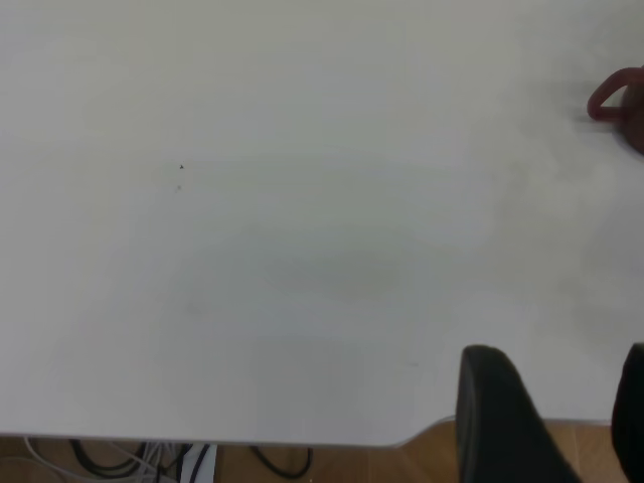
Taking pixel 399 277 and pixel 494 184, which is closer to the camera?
pixel 399 277

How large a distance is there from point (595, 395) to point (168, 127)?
413mm

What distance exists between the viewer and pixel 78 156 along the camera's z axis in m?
0.535

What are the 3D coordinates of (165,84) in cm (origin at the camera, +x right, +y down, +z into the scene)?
(-15.1, -15.3, 57.3)

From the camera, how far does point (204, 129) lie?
1.809 ft

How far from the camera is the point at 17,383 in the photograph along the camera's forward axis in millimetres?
450

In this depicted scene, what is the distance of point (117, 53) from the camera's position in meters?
0.587

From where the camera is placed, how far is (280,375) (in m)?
0.456

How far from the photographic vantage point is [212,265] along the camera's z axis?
1.618 ft

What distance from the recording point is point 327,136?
21.75 inches

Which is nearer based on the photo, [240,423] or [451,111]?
[240,423]

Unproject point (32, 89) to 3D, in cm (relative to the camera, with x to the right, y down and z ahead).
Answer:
(-26.9, -14.6, 56.6)

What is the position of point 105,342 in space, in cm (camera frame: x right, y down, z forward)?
(-16.7, 7.0, 46.4)

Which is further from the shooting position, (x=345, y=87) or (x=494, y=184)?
(x=345, y=87)

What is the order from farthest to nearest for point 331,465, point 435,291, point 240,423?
point 331,465
point 435,291
point 240,423

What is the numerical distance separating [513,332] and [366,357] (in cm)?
11.5

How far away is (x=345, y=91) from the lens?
1.890ft

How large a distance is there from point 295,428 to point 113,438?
12.8 cm

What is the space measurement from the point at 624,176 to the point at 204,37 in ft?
1.334

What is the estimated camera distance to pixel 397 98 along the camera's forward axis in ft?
1.881

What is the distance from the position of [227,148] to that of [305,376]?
21.6 centimetres

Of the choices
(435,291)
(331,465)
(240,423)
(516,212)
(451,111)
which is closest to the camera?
(240,423)

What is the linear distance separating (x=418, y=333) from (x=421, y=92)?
0.777 ft
